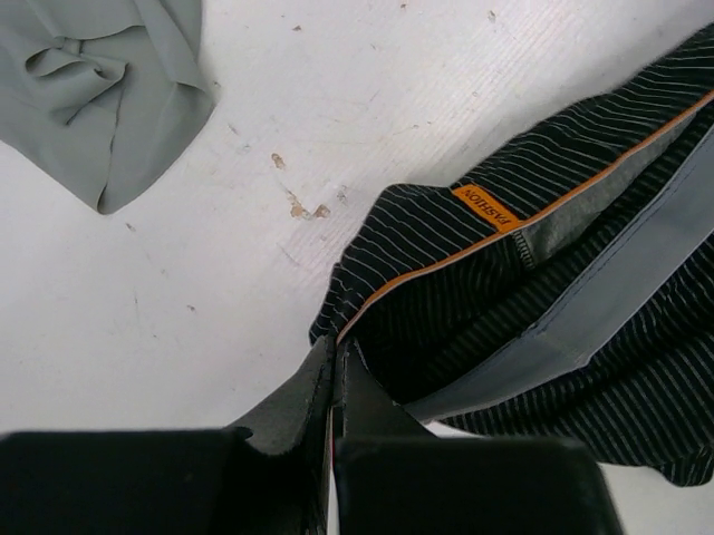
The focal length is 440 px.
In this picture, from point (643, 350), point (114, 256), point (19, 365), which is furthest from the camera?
point (19, 365)

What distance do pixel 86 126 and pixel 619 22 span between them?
0.969ft

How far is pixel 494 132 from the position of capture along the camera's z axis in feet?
0.75

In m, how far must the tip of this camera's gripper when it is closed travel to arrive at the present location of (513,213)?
0.10

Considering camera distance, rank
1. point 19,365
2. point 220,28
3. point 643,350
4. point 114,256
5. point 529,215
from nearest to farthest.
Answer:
point 529,215 < point 643,350 < point 220,28 < point 114,256 < point 19,365

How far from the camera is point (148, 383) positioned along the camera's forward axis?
0.929 feet

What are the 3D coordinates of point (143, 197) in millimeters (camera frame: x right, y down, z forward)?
(-133, -44, 260)

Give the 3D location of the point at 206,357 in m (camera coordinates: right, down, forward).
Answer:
(-0.100, 0.055, 0.275)

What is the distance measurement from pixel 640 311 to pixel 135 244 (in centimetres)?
28.5

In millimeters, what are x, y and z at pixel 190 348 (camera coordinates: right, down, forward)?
(-110, 49, 275)

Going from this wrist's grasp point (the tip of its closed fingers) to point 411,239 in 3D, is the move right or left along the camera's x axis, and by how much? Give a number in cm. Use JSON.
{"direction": "right", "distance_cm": 2.8}

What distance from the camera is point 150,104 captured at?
9.63 inches

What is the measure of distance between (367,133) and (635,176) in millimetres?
138

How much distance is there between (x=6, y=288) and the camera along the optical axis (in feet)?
0.93

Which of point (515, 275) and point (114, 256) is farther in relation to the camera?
point (114, 256)

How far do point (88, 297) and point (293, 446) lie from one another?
0.892 ft

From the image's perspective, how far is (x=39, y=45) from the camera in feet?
0.77

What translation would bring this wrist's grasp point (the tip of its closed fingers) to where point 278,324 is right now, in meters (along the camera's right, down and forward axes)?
(-0.044, 0.008, 0.117)

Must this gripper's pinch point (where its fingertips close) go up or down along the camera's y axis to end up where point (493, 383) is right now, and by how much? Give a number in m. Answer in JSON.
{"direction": "down", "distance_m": 0.029}

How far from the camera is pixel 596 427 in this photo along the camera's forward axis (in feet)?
0.68

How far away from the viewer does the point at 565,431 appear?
8.23 inches

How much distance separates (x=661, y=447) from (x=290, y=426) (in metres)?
0.21

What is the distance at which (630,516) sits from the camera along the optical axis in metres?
0.26

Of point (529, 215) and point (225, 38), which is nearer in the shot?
point (529, 215)

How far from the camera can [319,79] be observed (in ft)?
0.77

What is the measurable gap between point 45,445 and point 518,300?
8.16 inches

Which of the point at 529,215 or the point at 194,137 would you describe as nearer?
the point at 529,215
